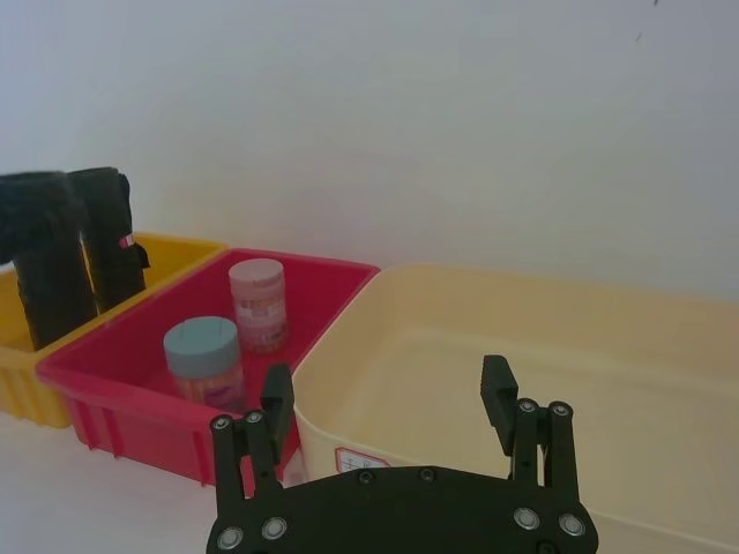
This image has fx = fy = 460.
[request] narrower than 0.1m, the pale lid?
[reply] Yes.
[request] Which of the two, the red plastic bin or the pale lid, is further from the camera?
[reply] The pale lid.
